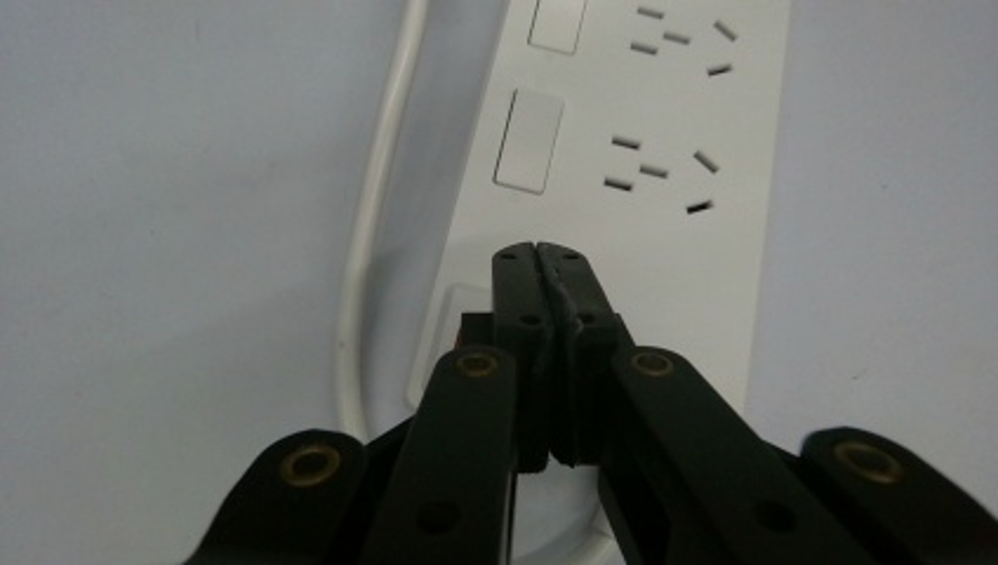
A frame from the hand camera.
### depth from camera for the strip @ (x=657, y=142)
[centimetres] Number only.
14.4

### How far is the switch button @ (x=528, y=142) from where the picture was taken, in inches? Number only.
5.6

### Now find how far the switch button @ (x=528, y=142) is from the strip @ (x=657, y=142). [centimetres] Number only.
3.7

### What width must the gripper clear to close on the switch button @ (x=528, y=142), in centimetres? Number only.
1.4

